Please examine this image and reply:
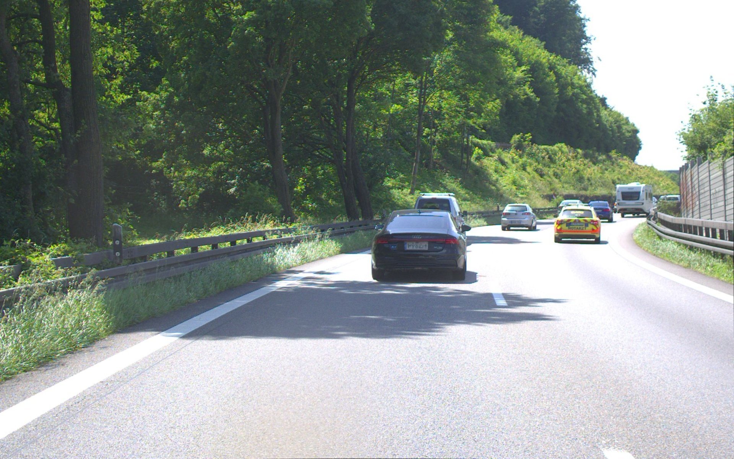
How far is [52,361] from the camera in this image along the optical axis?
12.1 meters

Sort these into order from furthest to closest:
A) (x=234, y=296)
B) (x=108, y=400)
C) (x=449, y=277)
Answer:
1. (x=449, y=277)
2. (x=234, y=296)
3. (x=108, y=400)

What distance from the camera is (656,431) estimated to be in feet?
29.7

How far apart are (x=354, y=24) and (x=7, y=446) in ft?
134

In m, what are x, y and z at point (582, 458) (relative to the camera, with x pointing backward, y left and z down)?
(-8.05, -1.34, 1.42)

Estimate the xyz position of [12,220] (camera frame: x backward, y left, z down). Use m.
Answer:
(-21.69, 5.83, -0.08)

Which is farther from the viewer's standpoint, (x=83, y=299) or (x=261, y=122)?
(x=261, y=122)

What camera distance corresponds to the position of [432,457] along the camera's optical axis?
797 cm

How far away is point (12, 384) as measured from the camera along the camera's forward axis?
35.8ft

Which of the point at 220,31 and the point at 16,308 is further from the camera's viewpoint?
the point at 220,31

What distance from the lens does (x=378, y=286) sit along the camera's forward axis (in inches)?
936

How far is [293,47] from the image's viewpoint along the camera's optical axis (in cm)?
4800

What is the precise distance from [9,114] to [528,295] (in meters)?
10.0

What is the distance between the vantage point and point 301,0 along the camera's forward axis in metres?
43.7

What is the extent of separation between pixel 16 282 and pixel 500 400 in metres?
5.96

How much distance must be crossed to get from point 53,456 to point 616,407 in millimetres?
4407

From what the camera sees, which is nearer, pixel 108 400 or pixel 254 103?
pixel 108 400

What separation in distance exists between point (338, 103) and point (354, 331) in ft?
142

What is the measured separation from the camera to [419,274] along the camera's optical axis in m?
27.7

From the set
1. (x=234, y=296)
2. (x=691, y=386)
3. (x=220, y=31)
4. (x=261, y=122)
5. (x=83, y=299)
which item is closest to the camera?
(x=691, y=386)

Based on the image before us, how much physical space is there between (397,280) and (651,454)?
17432 millimetres

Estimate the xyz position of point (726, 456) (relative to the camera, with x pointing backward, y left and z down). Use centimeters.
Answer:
(-831, -230, 146)

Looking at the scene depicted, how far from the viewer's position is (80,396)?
33.8 feet
